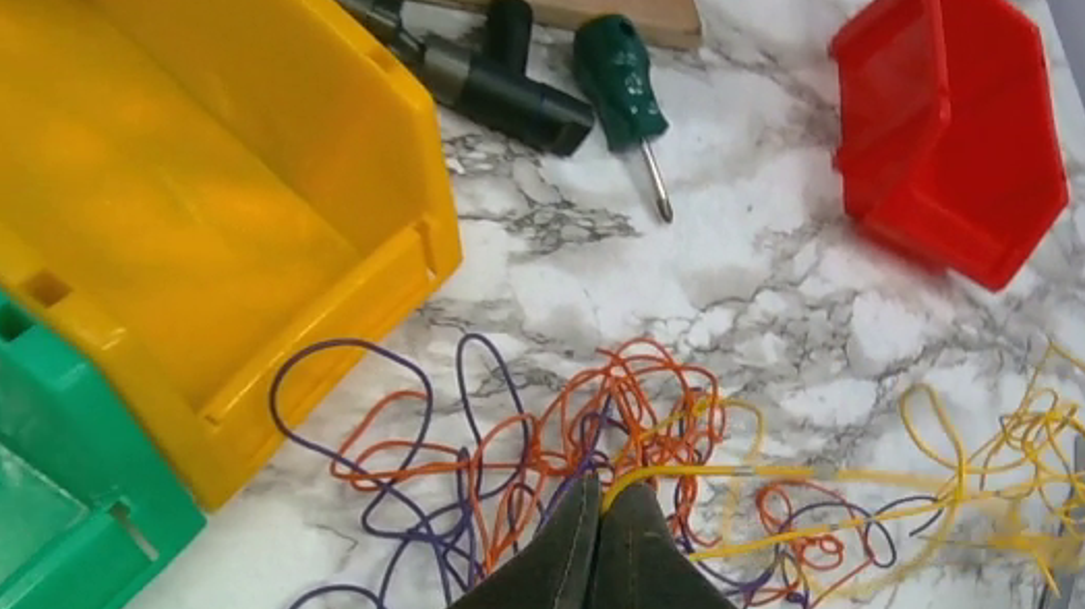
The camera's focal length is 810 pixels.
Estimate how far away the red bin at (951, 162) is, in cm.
50.2
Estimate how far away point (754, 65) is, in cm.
47.1
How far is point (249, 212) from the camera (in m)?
0.276
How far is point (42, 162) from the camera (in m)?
0.244
